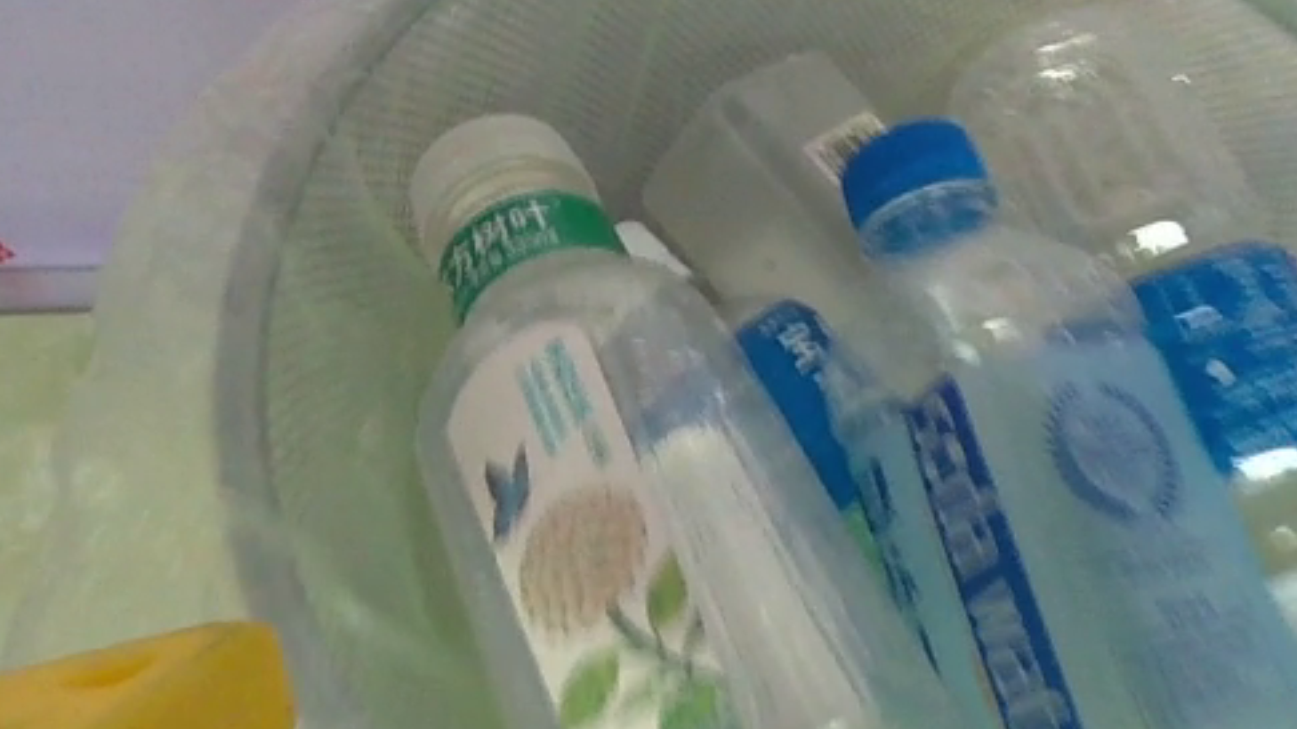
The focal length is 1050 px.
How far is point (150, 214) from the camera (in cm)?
17.7
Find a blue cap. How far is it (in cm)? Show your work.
Location: (922, 153)
Edges: (845, 188), (969, 141)
Apparent span = sqrt((969 - 845)^2 + (188 - 141)^2) = 133 px
Real span ≈ 2.9 cm
Depth = focal length * real span / apparent span = 1050 * 2.9 / 133 = 22.9 cm
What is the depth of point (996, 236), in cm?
21.4
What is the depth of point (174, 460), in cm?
15.6
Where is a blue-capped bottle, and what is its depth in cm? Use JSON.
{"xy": [1058, 527], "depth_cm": 17.5}
